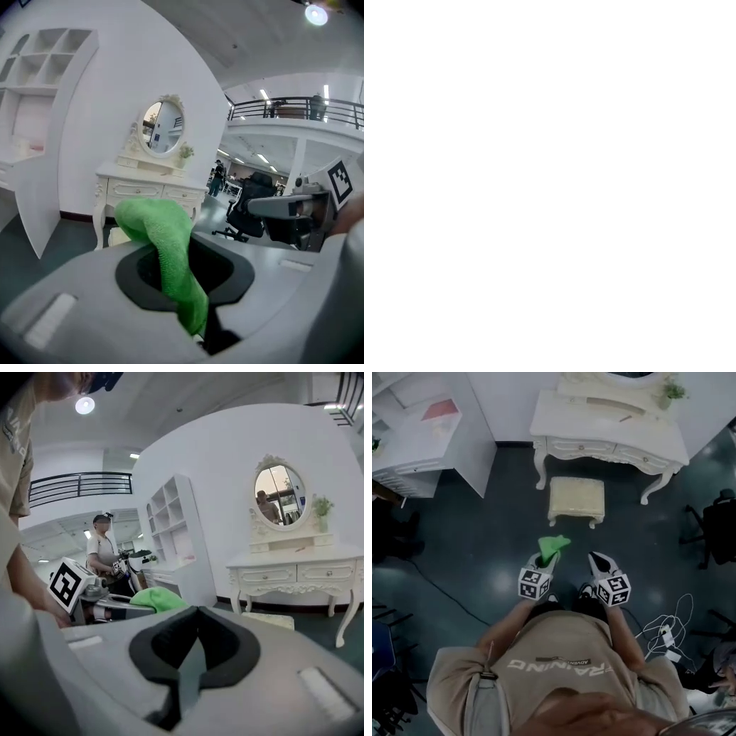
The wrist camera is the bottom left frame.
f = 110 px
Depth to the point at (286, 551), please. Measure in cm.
Around 62.7 cm
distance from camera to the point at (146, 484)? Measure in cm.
Around 236.7 cm
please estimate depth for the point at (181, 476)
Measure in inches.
Around 53.3 in
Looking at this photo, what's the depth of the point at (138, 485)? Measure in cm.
Around 269.3 cm
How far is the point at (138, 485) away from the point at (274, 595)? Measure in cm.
Around 377.4 cm
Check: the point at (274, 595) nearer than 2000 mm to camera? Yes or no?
Yes
